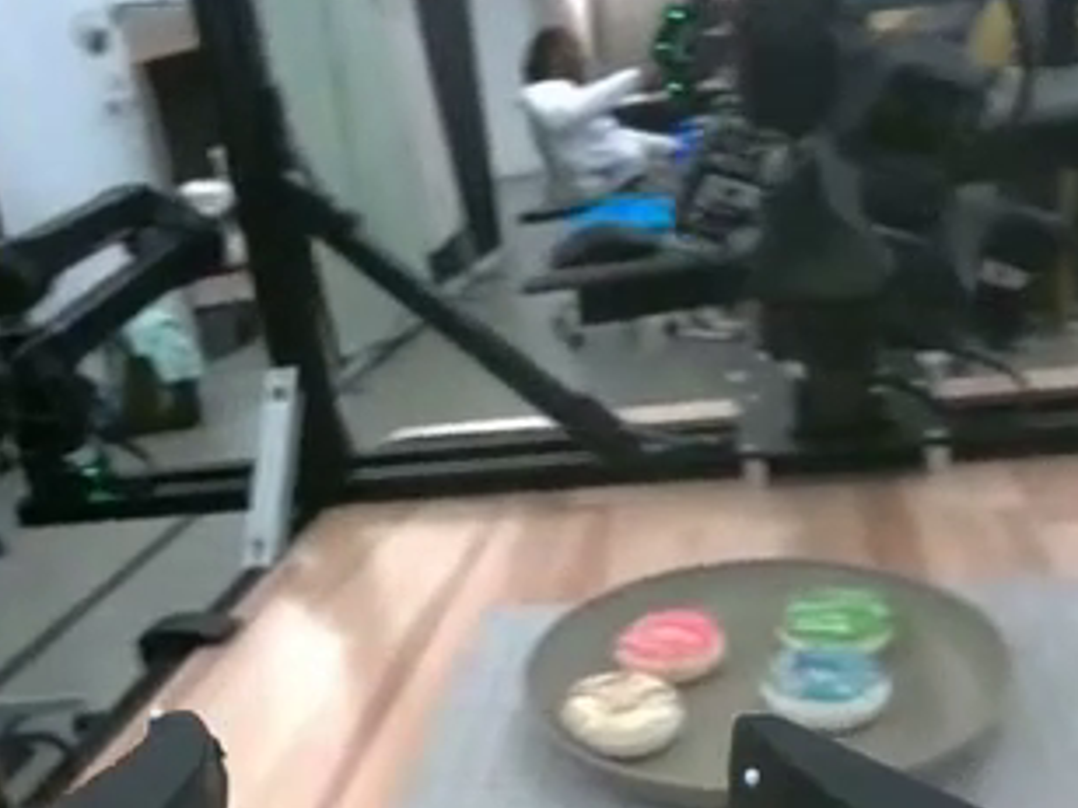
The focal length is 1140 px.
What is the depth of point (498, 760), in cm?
49.9
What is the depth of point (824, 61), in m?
0.560
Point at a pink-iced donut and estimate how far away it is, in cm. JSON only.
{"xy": [673, 641], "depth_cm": 52.1}
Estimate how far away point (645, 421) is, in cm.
87.0
